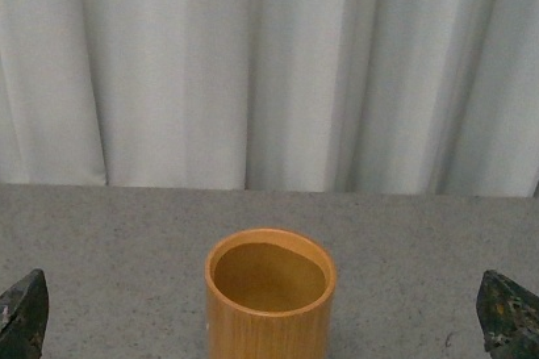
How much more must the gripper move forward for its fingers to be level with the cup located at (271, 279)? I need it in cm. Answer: About 21.1 cm
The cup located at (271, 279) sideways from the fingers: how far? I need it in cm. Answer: Right 3.6 cm
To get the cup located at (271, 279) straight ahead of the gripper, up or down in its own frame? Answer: Down
